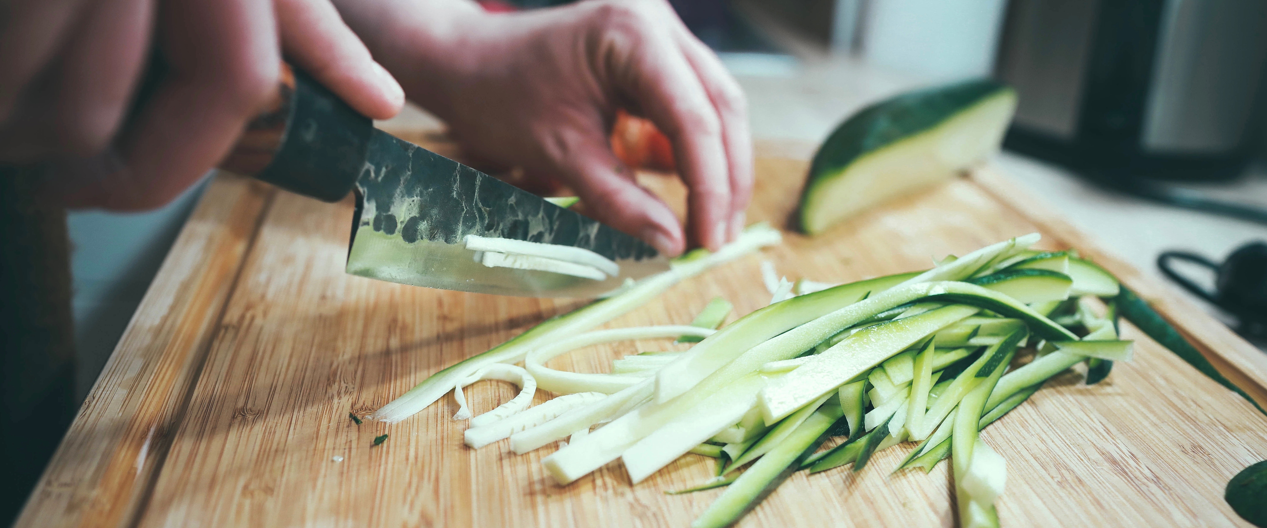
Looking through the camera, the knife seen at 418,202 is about 14.8 in away.
